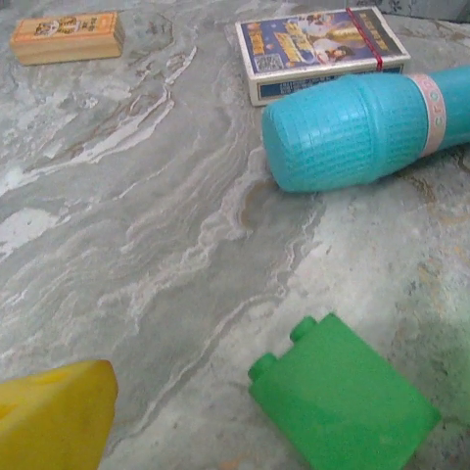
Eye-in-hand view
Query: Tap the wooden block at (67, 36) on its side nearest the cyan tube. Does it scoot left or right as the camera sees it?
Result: left
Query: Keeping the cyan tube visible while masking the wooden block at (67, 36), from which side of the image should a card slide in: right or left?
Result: left
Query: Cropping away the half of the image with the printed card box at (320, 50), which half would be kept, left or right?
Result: left
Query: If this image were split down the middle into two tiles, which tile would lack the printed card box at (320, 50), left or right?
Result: left
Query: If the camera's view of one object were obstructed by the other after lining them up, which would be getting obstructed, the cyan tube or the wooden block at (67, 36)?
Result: the wooden block
